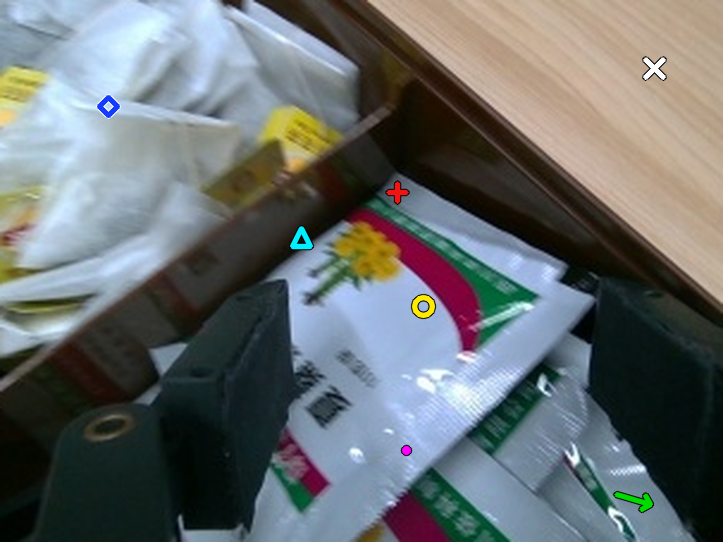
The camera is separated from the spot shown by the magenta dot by 94 mm.
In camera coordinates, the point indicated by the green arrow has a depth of 97 mm.
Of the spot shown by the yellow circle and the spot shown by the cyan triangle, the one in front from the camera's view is the spot shown by the yellow circle.
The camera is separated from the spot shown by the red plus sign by 144 mm.
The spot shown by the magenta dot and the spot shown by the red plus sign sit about 74 mm from each other.
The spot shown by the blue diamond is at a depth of 120 mm.
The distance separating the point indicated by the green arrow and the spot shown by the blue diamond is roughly 142 mm.
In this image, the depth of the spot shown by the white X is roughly 194 mm.
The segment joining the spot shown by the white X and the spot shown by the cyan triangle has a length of 159 mm.
